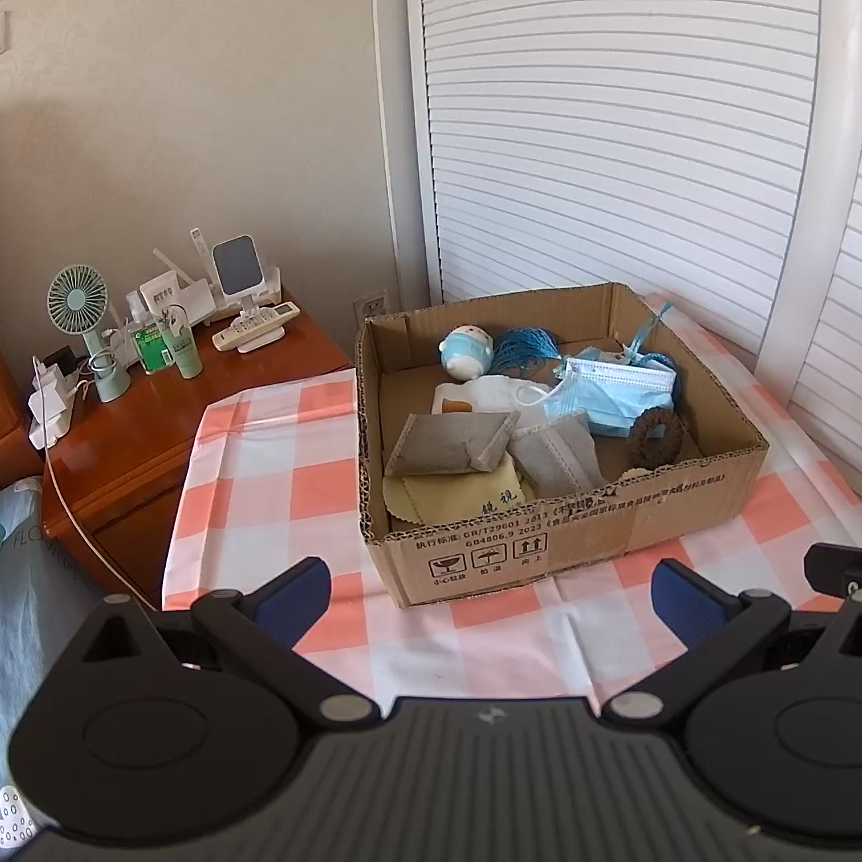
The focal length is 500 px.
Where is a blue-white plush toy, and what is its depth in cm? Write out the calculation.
Position in the image: (467, 349)
Edge pixels: (440, 358), (493, 347)
Size in pixels = sqrt((493 - 440)^2 + (358 - 347)^2) = 54 px
Physical size ≈ 4.6 cm
Distance = focal length * physical size / size in pixels = 500 * 4.6 / 54 = 42.6 cm
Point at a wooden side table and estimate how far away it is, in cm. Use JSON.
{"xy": [139, 431], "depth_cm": 52.6}
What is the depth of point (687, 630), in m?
0.11
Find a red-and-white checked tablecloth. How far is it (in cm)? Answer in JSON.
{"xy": [265, 465], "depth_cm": 39.8}
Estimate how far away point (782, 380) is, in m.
0.45
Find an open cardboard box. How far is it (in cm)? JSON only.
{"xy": [563, 541], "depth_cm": 28.6}
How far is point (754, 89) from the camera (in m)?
0.34
